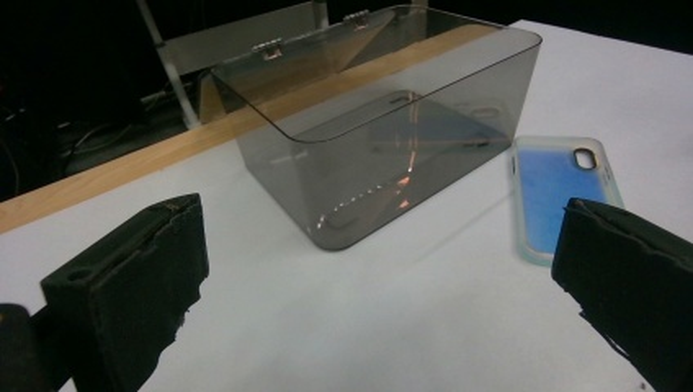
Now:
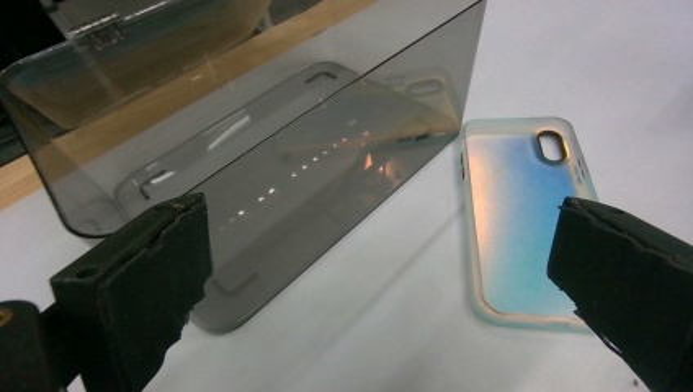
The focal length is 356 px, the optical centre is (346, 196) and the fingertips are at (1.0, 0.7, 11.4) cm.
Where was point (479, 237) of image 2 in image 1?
[525, 210]
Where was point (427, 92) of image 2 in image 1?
[486, 116]
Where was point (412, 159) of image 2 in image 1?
[474, 159]
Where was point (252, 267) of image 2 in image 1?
[354, 214]
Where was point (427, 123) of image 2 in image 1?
[486, 136]
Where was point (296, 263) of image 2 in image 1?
[386, 214]
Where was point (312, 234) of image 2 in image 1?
[400, 195]
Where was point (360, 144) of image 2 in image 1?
[434, 145]
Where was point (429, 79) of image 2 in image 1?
[488, 107]
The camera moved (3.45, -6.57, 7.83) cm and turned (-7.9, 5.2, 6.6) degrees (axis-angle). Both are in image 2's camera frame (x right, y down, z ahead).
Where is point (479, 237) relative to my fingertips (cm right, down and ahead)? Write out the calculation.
Same point in image 1: (525, 210)
Lens distortion: small
Corrected for the turn = (525, 210) rotated by (7.9, -5.2, -6.6) degrees = (485, 143)
Parallax in y = 143 - 237 = -94 px
Pixels from centre = 143 - 196 = -53 px
Depth = (focal length × move down - pixels from centre × move ahead) / parallax = (356 × (-6.57) - (-53) × 7.83) / (-94) = (-2338.92 - (-414.99)) / (-94) = -1923.93 / (-94) = 20.5 cm
Right of the camera = (x - centre x) × depth / focal length = (479 - 346) × 20.5 / 356 = 7.7 cm
Down from the camera = (y - centre y) × depth / focal length = (237 - 196) × 20.5 / 356 = 2.4 cm
From the fingertips = (right, down, depth) - fingertips = (7.7, 2.4, 20.5) - (1.0, 0.7, 11.4) = (6.7, 1.7, 9.1) cm
Between the fingers? no
